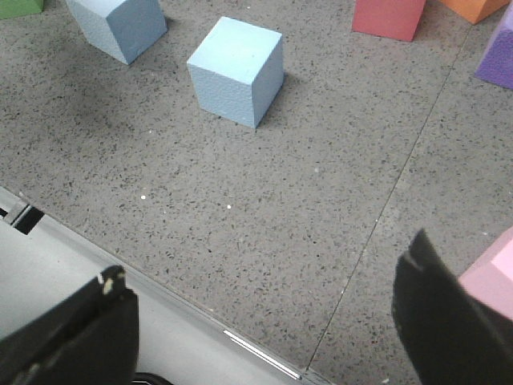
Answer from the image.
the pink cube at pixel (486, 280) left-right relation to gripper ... Right.
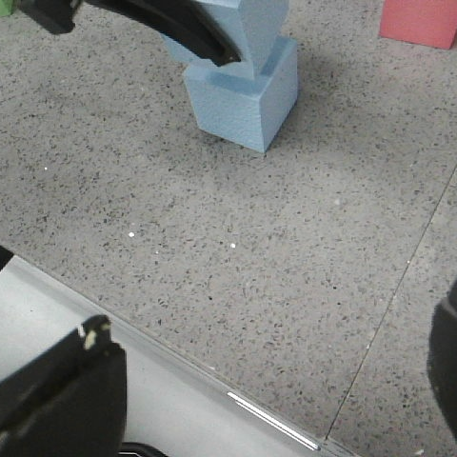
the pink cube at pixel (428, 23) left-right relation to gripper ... Right.
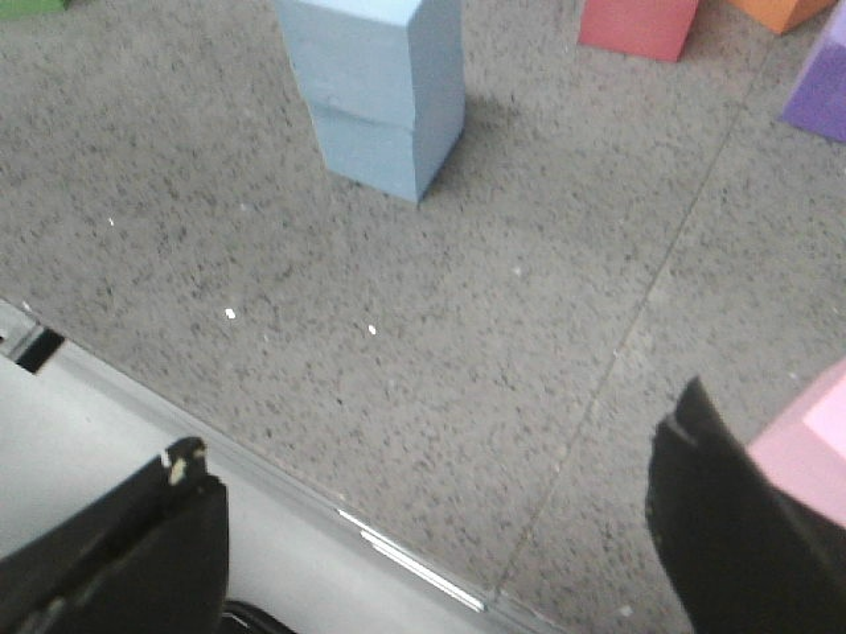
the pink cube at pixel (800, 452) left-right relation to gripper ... Right.
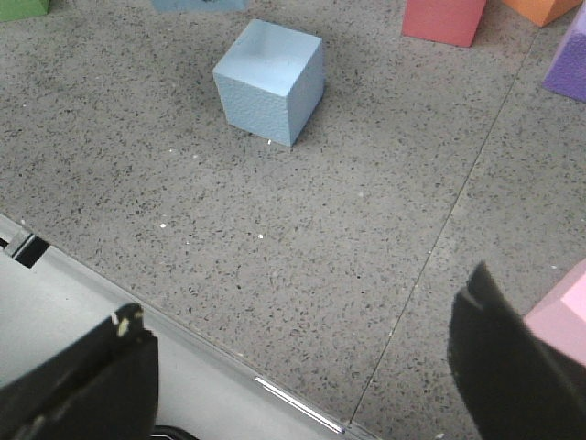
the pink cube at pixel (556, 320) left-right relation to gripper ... Right.
